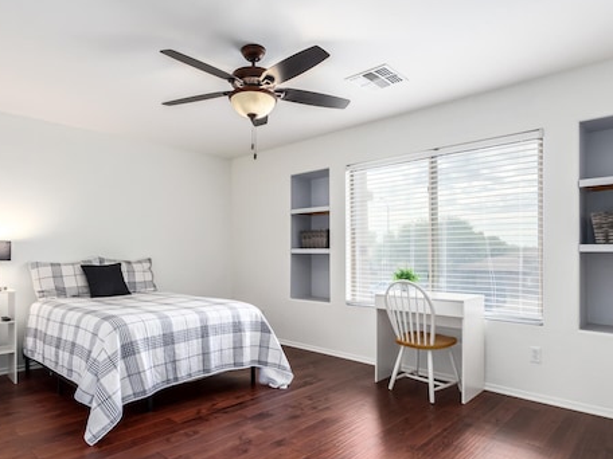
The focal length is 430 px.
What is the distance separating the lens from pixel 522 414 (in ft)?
10.2

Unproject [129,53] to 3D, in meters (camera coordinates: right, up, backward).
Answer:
(-1.19, 1.19, -2.89)

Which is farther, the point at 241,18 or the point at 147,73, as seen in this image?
the point at 147,73

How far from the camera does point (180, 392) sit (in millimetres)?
3461

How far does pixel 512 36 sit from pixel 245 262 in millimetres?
4092

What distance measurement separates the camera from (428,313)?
3.57 m

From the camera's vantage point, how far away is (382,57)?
3097 millimetres

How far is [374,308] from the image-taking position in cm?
431

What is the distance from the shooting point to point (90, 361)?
9.27 feet

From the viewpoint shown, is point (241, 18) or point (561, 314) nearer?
point (241, 18)

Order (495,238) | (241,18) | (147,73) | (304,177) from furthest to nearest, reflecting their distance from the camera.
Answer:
(304,177), (495,238), (147,73), (241,18)

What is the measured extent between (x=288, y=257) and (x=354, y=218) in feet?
3.37

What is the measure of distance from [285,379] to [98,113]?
120 inches

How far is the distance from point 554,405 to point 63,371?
3715mm

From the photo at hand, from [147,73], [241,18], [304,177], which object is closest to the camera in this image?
[241,18]

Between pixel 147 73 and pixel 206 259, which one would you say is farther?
pixel 206 259

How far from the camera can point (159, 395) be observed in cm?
338

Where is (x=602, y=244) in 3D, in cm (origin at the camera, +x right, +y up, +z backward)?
(208, -11, -318)

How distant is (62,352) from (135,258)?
1.90 metres

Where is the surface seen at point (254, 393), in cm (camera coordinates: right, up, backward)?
(-43, -135, -346)

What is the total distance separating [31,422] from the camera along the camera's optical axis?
2.79 m

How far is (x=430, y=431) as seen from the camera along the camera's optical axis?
2791 mm

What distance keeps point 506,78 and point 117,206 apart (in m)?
4.06
